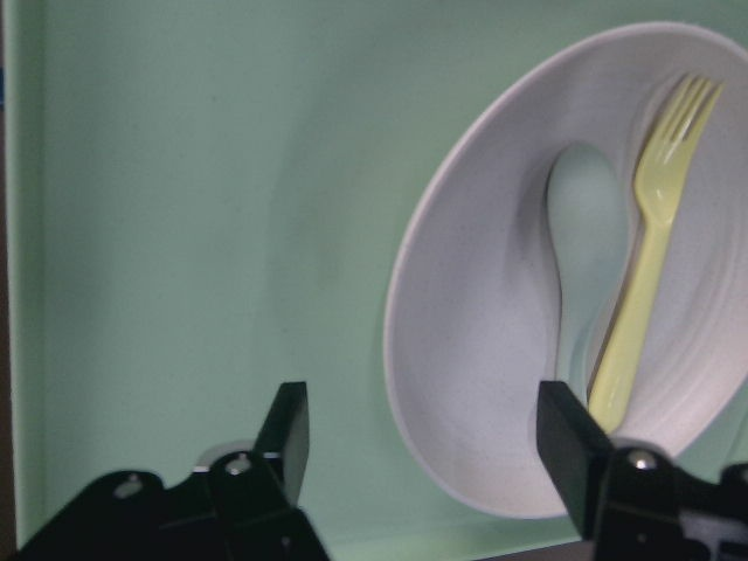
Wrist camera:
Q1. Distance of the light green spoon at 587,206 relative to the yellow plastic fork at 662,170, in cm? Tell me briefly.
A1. They're about 4 centimetres apart.

